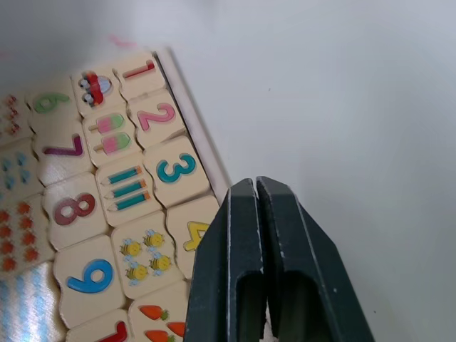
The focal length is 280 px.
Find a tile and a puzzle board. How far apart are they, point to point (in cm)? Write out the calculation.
Tile: pixel (86, 276), depth ≈ 12.7 cm
Puzzle board: pixel (115, 183), depth ≈ 14.6 cm
Offset in the image plane ≈ 4.3 cm
Depth offset = 14.6 - 12.7 = 1.9 cm
Total distance = √(offset in the image plane² + depth offset²) = √(4.3² + 1.9²) = 4.7 cm
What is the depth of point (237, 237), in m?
0.07
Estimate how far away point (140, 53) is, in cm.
18.7
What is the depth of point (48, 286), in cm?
12.5
